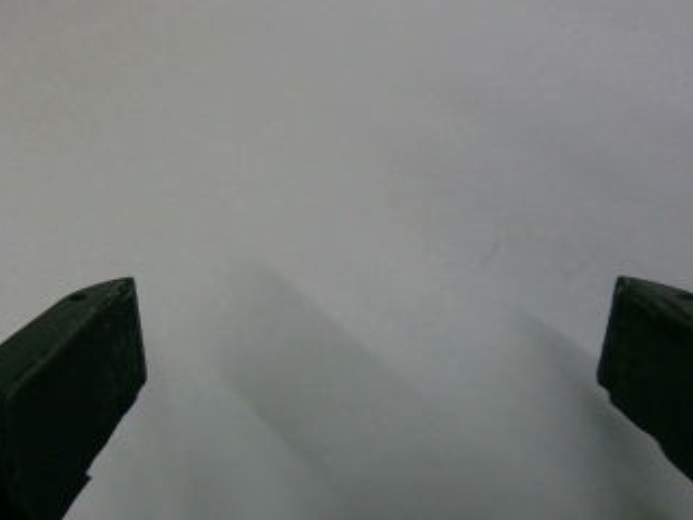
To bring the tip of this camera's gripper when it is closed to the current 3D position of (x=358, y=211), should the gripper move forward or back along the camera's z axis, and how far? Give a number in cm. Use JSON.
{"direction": "forward", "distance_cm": 2.2}

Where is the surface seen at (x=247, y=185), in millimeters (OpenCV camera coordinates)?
(-30, -23, 142)

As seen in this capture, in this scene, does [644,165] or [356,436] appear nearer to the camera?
[356,436]

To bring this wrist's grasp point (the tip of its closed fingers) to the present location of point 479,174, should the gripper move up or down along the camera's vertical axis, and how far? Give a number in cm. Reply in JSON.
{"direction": "up", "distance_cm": 3.3}

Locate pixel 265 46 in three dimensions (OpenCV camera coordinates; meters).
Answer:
(-0.030, -0.078, 0.170)

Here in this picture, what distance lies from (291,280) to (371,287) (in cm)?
2.2

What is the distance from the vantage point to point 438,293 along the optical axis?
0.121 meters

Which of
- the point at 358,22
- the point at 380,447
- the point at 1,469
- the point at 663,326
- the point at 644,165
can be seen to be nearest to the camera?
the point at 1,469

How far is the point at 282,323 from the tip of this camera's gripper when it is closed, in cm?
2.4

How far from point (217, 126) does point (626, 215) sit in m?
0.124

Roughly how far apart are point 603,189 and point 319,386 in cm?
9.2

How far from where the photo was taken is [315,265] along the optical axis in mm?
128

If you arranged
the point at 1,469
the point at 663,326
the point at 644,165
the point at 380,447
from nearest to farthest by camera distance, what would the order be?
1. the point at 1,469
2. the point at 663,326
3. the point at 380,447
4. the point at 644,165

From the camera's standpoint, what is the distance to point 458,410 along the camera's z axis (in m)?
0.108

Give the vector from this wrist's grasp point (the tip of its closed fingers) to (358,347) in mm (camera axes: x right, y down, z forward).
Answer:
(-1, 13, 4)

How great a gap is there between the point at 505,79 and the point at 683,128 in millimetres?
51

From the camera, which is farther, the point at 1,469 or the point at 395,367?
the point at 395,367

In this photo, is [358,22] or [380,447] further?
[358,22]

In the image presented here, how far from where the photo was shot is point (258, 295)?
0.125m

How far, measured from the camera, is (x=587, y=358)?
111 millimetres

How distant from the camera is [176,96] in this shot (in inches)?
6.43

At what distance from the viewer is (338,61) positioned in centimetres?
16.3

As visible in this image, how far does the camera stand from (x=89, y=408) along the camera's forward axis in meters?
0.069

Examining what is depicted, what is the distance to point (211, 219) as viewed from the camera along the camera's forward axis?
0.138 meters

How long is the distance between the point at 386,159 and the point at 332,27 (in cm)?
6.5

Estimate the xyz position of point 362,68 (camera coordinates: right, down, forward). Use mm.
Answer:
(5, -65, 160)

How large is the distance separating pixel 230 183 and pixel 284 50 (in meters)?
0.058
